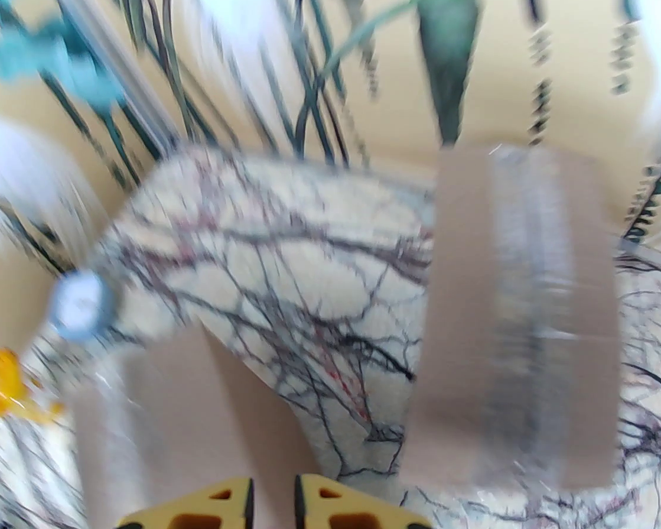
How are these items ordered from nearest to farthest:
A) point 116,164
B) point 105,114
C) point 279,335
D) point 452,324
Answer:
point 452,324 < point 279,335 < point 105,114 < point 116,164

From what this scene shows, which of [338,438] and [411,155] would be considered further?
[411,155]

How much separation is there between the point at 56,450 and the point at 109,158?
49.8 cm

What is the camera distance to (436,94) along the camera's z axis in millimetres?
385

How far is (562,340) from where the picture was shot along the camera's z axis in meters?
0.18

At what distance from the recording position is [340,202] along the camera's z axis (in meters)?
0.49

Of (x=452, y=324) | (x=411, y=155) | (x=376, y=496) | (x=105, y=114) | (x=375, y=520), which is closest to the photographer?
(x=375, y=520)

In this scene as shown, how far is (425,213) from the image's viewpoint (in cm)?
45.7

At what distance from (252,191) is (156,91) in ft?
0.93

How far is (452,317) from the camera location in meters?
0.21

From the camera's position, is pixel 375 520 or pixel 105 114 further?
pixel 105 114

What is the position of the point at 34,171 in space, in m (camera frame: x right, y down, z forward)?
(-0.461, -0.147, 0.480)

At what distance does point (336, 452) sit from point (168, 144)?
0.63 metres

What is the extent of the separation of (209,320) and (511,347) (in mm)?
349

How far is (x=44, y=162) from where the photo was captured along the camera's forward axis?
492 mm

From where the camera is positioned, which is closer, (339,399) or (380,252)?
(339,399)

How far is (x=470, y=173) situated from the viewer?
25.8 centimetres

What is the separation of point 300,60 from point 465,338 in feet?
1.22

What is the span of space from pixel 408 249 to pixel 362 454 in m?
0.22

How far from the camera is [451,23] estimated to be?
0.30m

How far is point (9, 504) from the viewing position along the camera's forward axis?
13.35 inches

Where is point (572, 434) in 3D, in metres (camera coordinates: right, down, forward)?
(0.129, 0.086, 0.157)

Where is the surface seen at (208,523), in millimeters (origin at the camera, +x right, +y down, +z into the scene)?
(-22, 51, 62)
